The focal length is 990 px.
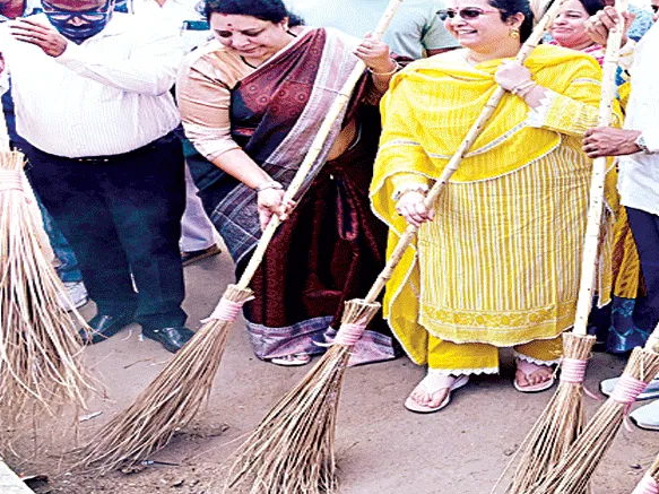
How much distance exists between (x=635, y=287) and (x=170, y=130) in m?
2.19

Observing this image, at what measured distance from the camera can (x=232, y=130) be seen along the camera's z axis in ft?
13.5

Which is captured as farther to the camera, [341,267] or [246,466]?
[341,267]

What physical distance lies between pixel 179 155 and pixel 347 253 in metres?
0.96

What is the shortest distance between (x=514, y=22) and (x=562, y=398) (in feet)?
4.52

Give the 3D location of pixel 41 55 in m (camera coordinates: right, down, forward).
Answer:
(-1.23, -0.82, 4.33)

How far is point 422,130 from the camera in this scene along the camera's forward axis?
3.60 m

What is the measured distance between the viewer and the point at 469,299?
12.2ft

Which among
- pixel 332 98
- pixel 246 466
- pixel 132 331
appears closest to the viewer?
pixel 246 466

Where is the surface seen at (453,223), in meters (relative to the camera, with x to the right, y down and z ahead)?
(0.47, -0.09, 3.67)

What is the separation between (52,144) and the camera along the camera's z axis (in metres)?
4.43

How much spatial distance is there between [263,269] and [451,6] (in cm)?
150

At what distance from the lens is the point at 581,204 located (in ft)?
11.8

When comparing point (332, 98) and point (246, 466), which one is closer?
point (246, 466)

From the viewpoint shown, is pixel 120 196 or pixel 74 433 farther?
pixel 120 196

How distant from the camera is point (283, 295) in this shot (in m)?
4.41

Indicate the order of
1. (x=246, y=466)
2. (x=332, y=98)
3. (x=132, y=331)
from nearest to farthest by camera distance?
(x=246, y=466)
(x=332, y=98)
(x=132, y=331)

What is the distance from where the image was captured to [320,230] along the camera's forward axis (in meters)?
4.36

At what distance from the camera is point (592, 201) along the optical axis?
10.4 ft

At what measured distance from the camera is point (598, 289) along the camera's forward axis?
3.79m

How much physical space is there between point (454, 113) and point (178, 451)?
1.60 m

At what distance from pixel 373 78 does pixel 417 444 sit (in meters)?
1.49

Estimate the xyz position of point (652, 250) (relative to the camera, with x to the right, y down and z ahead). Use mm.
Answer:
(1176, 13, 3520)
